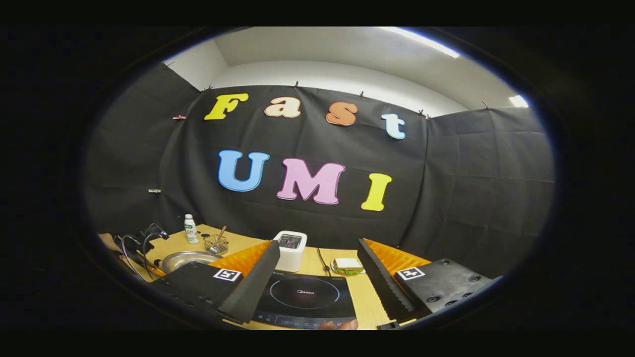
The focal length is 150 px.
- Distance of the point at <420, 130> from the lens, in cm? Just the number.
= 81.9
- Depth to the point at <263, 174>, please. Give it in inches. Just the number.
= 32.3
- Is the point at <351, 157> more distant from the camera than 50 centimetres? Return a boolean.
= true
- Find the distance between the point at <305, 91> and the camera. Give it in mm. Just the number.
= 777
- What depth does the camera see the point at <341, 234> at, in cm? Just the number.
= 85.8
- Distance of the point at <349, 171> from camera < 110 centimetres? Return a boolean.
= true
